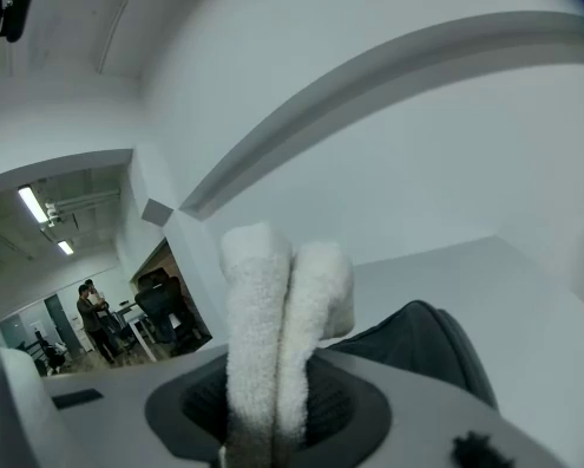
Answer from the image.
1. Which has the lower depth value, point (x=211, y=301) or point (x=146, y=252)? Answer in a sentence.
Point (x=211, y=301) is nearer the lens.
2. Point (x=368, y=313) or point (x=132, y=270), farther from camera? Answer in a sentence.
The farther one is point (x=132, y=270).
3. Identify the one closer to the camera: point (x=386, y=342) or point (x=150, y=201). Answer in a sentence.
Point (x=386, y=342) is closest.
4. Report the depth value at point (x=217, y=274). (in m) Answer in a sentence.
I'd estimate 1.31 meters.
